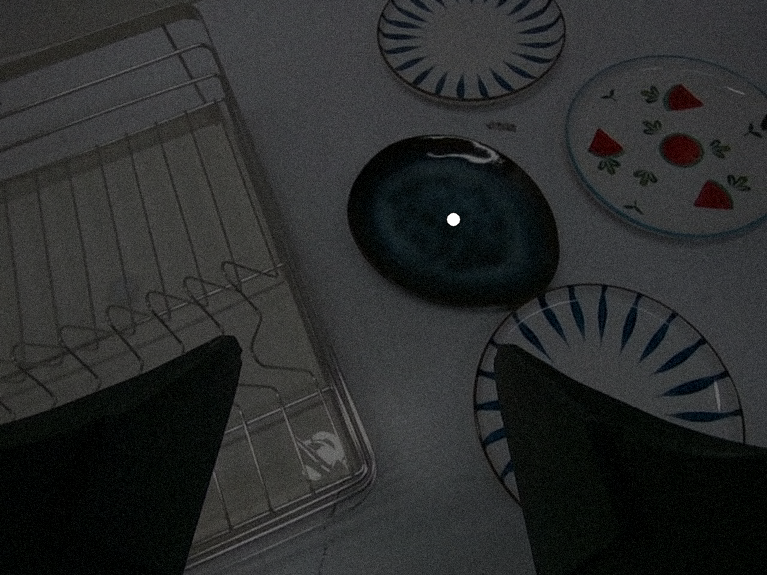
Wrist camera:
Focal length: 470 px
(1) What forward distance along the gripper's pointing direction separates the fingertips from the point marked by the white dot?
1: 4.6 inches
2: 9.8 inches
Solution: 2
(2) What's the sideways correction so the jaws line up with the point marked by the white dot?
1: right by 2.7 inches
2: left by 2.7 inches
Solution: 1
